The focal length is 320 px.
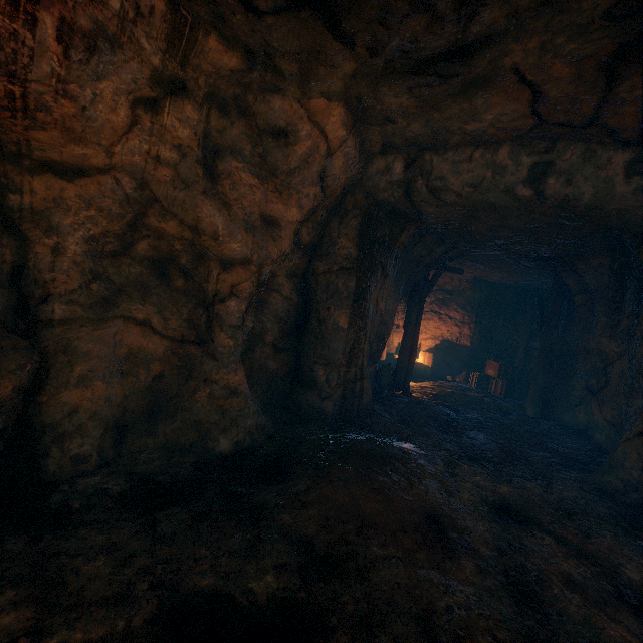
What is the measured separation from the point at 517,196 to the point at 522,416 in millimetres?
7339

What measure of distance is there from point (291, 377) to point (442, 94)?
5324 mm

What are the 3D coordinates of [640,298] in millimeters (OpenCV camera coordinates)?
(6325, -448, 6375)

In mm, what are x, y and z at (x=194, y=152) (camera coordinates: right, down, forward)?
(-1597, -2127, 4039)

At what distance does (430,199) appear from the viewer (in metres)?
5.96

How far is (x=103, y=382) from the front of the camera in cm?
371

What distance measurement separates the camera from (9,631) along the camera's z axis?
1819mm

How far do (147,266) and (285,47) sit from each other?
11.2ft

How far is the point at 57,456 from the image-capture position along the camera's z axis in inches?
128

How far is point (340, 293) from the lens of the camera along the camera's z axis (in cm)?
642

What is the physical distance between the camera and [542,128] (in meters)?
4.61

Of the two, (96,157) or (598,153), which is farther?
(598,153)

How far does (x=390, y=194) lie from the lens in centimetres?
613

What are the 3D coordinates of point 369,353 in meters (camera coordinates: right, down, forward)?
(1.31, 0.87, 8.84)

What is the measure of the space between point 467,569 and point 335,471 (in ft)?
5.45

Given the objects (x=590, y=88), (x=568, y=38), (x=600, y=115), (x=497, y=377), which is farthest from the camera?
(x=497, y=377)

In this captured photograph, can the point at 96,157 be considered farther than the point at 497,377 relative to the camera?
No

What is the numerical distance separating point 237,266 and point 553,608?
506 cm

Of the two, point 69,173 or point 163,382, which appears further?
point 163,382

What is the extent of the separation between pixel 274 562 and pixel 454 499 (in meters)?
2.51

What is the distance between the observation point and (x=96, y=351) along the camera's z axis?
147 inches

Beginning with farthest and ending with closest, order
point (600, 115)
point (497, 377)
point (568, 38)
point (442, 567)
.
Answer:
point (497, 377)
point (600, 115)
point (568, 38)
point (442, 567)

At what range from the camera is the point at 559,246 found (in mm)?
7199
